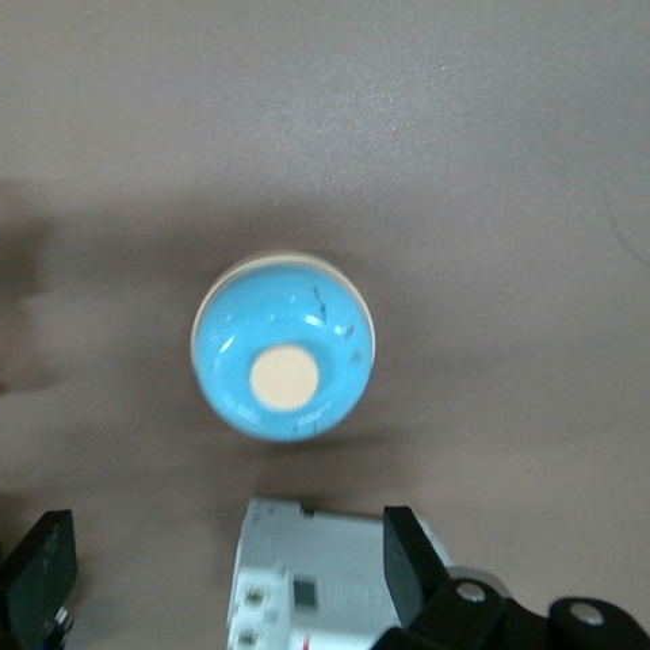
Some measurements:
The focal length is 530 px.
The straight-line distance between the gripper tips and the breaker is 3.8 centimeters.
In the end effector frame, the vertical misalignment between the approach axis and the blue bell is 5.4 centimeters up.
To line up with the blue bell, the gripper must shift right.
